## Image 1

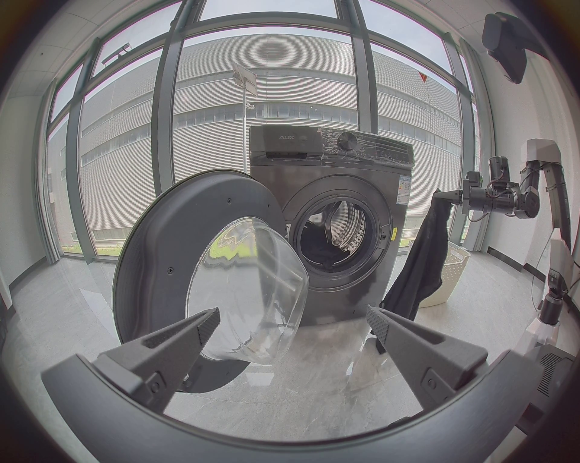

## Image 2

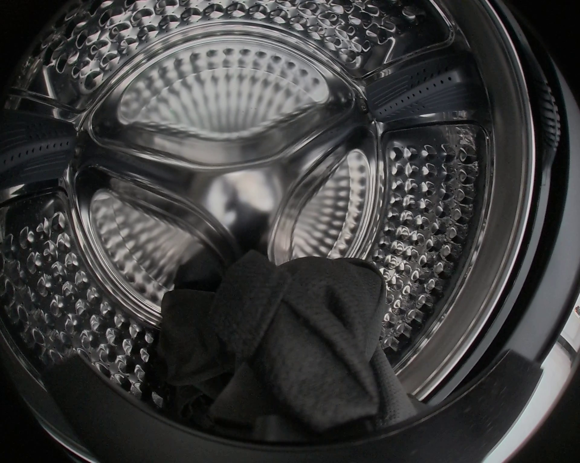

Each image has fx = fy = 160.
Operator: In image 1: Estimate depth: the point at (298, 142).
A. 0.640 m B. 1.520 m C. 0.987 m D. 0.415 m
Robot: D
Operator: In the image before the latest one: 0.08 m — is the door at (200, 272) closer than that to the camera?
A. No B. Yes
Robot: A
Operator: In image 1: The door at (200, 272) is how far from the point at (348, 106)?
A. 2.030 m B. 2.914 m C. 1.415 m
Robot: C
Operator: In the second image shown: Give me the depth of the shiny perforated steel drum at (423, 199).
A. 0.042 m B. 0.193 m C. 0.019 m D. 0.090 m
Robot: B
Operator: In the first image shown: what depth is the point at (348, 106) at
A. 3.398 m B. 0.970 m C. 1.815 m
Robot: B
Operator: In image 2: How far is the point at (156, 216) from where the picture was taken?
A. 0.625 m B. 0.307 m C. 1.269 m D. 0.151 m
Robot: D
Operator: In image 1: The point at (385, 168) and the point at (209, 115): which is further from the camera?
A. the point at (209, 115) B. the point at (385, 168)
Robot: A
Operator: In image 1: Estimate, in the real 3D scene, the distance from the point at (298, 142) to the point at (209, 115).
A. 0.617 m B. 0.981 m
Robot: B
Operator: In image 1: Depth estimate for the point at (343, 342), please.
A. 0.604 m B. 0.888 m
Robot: A
